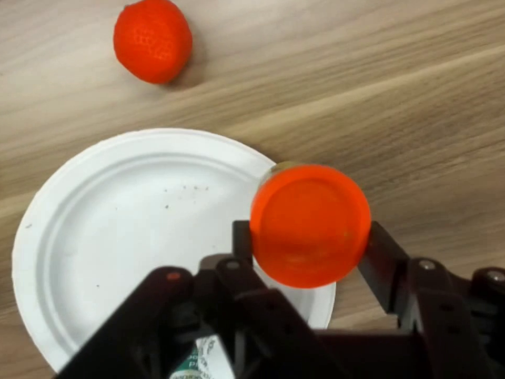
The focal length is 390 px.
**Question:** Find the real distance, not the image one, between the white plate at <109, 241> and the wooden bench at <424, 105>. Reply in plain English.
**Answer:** Just about 0.23 m.

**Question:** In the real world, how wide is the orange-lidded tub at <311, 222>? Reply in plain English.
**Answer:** The orange-lidded tub at <311, 222>: about 0.05 m.

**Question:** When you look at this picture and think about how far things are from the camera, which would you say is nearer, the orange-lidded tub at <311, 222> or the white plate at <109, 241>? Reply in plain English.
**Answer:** Going with the orange-lidded tub.

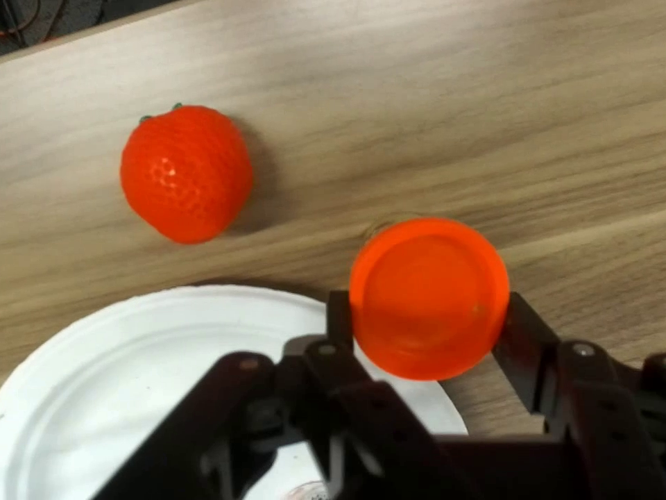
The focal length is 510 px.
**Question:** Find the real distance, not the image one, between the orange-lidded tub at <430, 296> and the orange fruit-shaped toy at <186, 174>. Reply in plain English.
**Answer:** Just about 0.08 m.

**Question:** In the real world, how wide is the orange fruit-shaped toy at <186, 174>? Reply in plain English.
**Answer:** The orange fruit-shaped toy at <186, 174>: about 0.04 m.

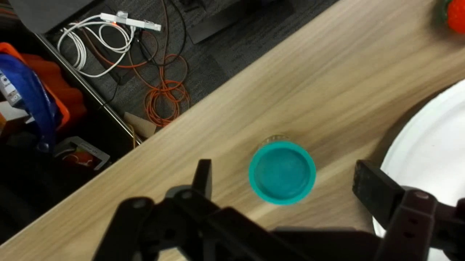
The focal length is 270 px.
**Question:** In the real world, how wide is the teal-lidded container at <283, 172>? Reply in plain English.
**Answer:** The teal-lidded container at <283, 172>: about 0.05 m.

